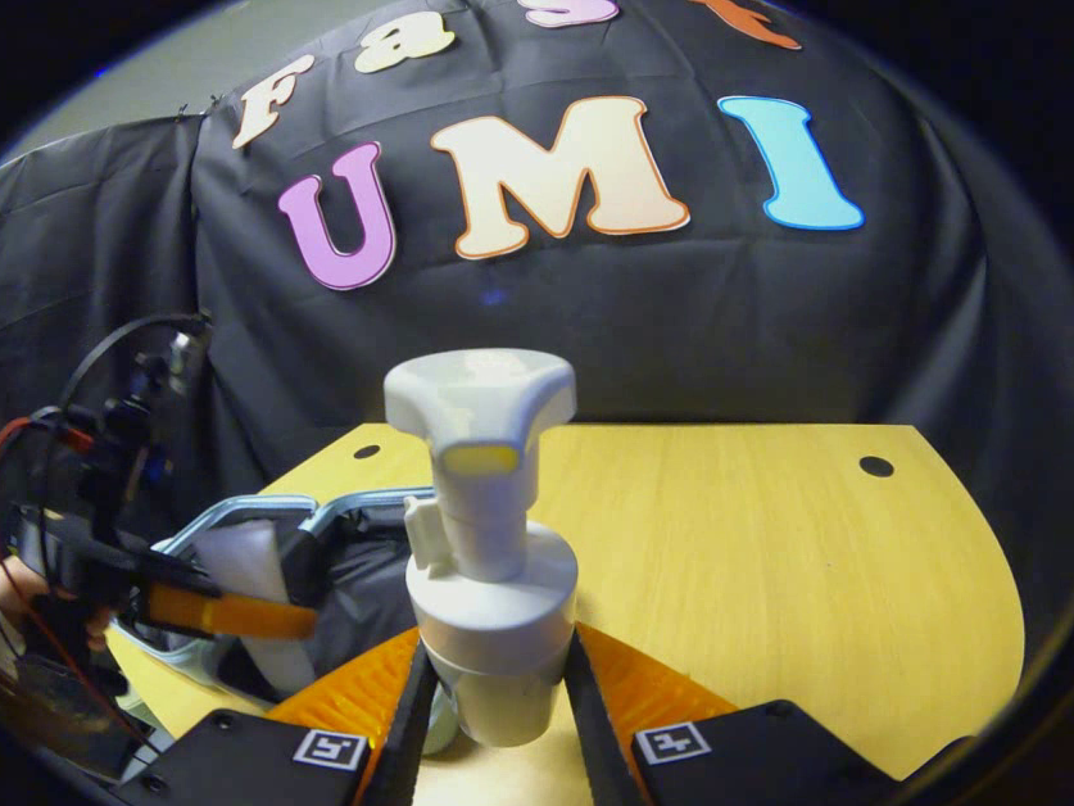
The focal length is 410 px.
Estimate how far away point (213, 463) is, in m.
0.979
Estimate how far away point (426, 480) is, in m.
0.640
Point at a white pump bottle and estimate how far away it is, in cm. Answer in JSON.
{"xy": [474, 398], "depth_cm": 7.3}
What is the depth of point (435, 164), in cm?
54.6
